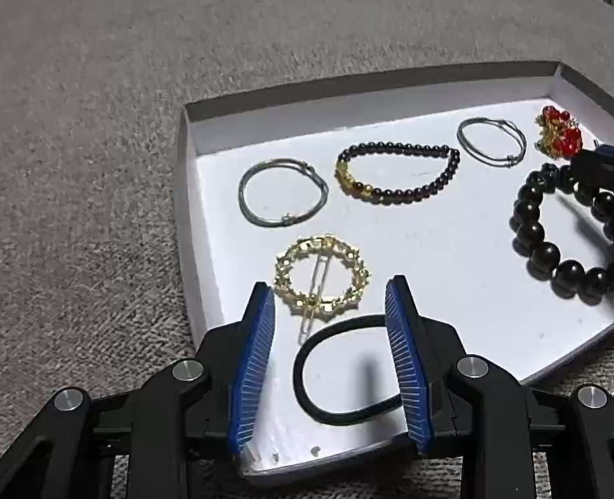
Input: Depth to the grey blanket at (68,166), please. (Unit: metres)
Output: 0.217 m
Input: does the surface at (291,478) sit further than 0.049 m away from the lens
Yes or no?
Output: yes
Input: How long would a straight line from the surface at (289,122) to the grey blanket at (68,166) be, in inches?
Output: 5.6 in
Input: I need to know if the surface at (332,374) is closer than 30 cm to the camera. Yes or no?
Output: yes
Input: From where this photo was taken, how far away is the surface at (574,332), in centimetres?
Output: 15.2 cm
